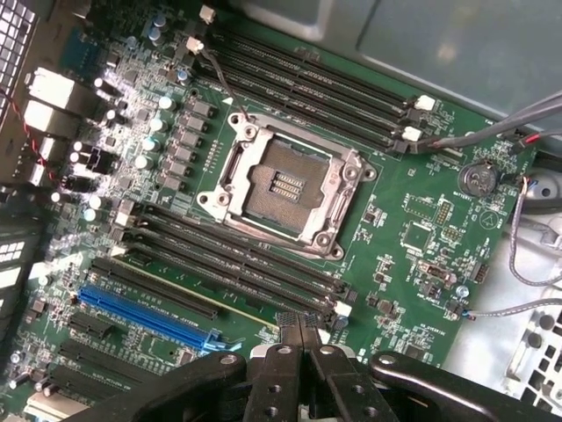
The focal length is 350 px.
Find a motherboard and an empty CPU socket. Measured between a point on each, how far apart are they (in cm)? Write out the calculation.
Motherboard: at (421, 220), depth ≈ 22.6 cm
Empty CPU socket: at (281, 185), depth ≈ 22.4 cm
Difference in the image plane ≈ 9.5 cm
Depth difference = 22.6 - 22.4 = 0.2 cm
Total distance = √(difference in the image plane² + depth difference²) = √(9.5² + 0.2²) = 9.5 cm
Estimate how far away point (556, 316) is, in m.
0.236
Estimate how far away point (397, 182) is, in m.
0.225
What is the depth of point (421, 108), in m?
0.207
